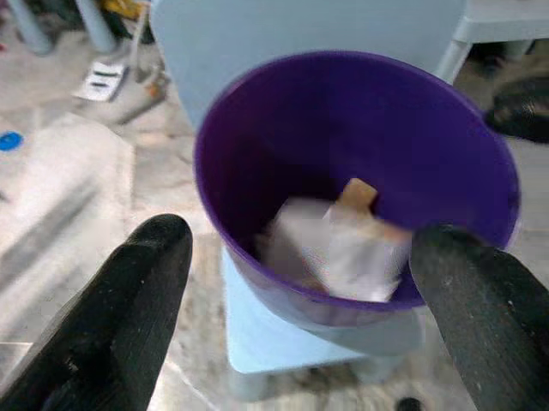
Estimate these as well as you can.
From the lens, the spot at pixel (352, 343) is about 18.5 inches away.
The range from the camera to the spot at pixel (88, 199) is 36.7 inches.
Out of the spot at pixel (455, 330) and the spot at pixel (310, 296), closest to the camera is the spot at pixel (455, 330).
Depth-wise, of the spot at pixel (184, 16) and the spot at pixel (125, 130), the nearer is the spot at pixel (184, 16).
The spot at pixel (162, 107) lies at roughly 44.2 inches from the camera.
